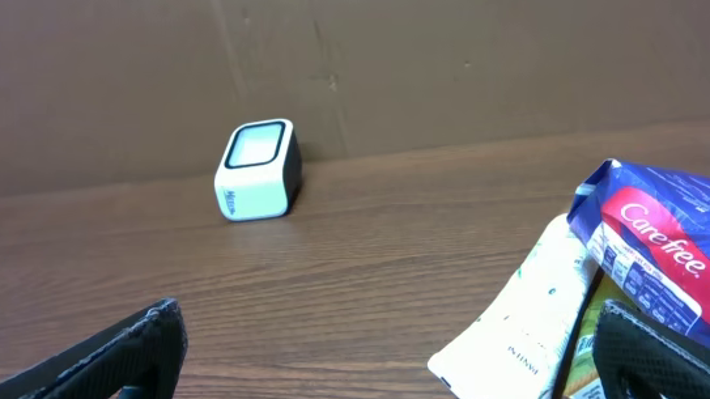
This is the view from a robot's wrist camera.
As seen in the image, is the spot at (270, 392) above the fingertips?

No.

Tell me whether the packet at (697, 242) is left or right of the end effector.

Right.

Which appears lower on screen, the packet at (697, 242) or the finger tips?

The finger tips.

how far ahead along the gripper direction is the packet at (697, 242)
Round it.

10 cm.

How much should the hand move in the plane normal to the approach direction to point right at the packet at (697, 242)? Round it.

Right: 15 cm; down: 5 cm.

